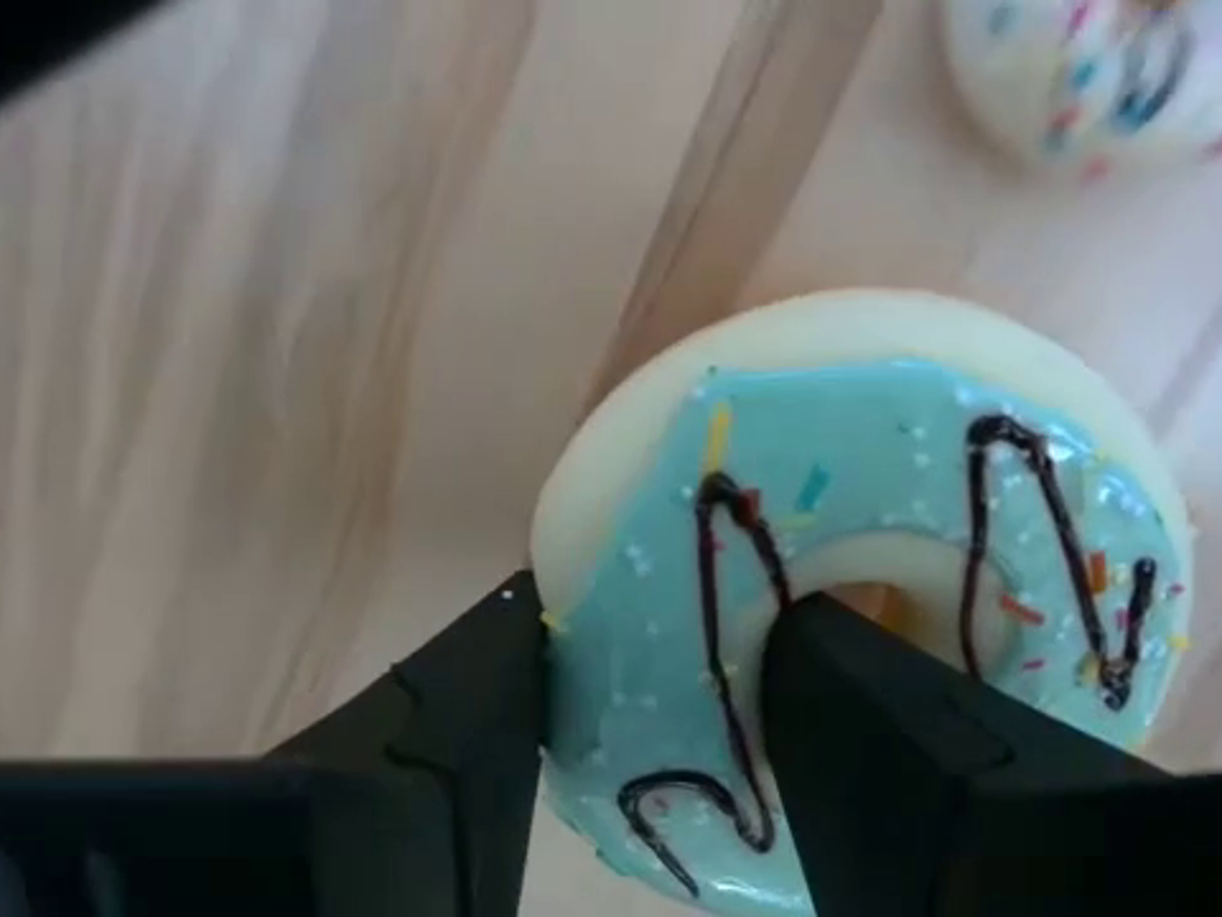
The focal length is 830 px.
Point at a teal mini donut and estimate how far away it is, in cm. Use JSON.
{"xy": [866, 431], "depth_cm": 8.3}
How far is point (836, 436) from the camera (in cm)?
8.4
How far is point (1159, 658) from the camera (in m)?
0.10
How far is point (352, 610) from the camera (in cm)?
12.5
